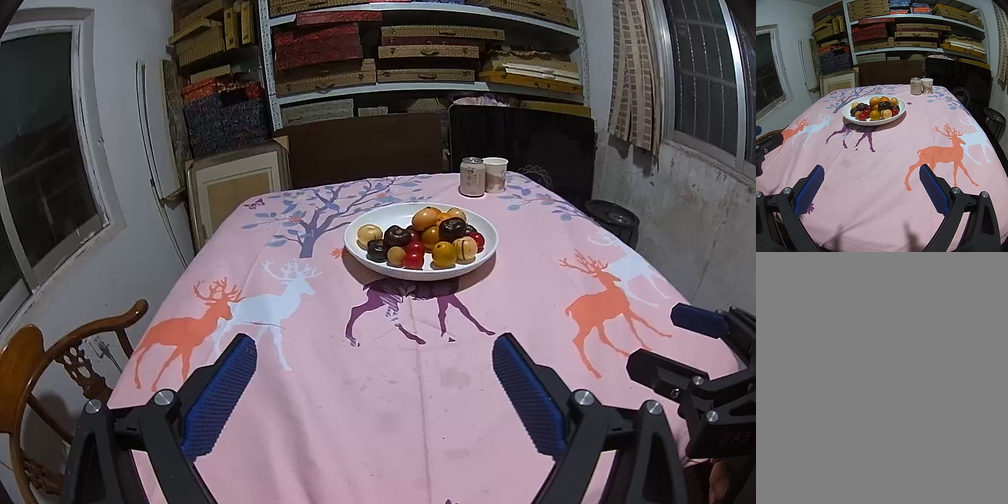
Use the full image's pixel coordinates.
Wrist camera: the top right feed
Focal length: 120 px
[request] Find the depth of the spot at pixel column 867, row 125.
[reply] 0.422m.
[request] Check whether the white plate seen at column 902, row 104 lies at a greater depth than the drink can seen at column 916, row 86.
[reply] Nope.
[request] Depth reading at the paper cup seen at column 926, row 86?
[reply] 0.612m.
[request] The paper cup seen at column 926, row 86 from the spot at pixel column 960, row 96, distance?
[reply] 0.996m.
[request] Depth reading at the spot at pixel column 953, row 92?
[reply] 1.261m.
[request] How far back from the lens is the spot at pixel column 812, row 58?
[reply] 1.383m.
